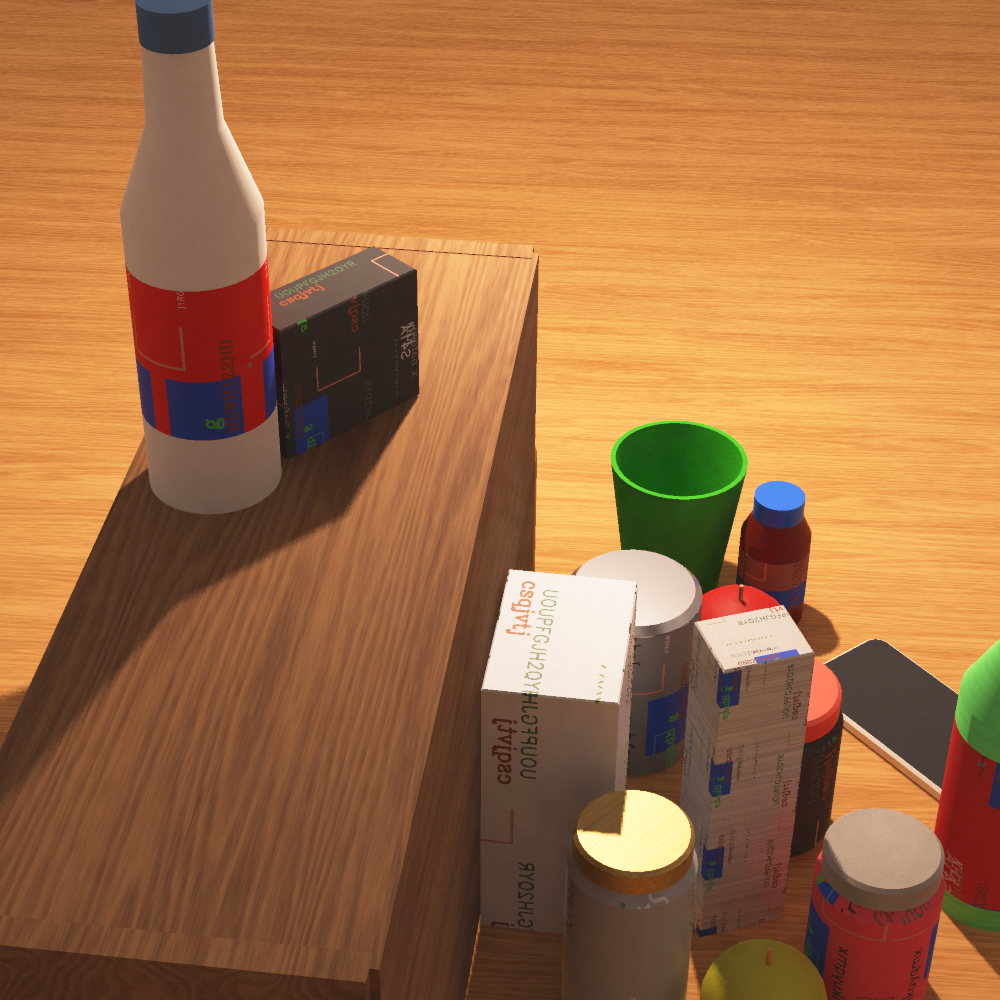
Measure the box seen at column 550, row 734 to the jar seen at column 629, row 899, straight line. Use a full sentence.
The segment joining the box seen at column 550, row 734 and the jar seen at column 629, row 899 has a length of 0.1 m.
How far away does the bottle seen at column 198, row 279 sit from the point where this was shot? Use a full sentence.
Measured from the camera, the bottle seen at column 198, row 279 is 0.9 m away.
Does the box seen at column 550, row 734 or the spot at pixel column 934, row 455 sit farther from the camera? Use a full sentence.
Between the spot at pixel column 934, row 455 and the box seen at column 550, row 734, the one that lies farther from the camera is the spot at pixel column 934, row 455.
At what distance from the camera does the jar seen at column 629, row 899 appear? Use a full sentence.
The jar seen at column 629, row 899 is at a depth of 1.0 m.
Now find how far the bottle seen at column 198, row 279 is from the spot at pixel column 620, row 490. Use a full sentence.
A string stretched from the spot at pixel column 620, row 490 to the bottle seen at column 198, row 279 would measure 0.4 m.
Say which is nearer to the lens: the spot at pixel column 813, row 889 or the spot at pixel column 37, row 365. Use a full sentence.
From the camera's viewpoint, the closer of the spot at pixel column 813, row 889 and the spot at pixel column 37, row 365 is the spot at pixel column 813, row 889.
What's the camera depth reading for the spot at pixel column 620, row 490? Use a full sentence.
Relative to the camera, the spot at pixel column 620, row 490 sits at a depth of 1.3 m.
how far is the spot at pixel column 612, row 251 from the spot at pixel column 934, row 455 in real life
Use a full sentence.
The distance separating the spot at pixel column 934, row 455 and the spot at pixel column 612, row 251 is roughly 0.3 m.
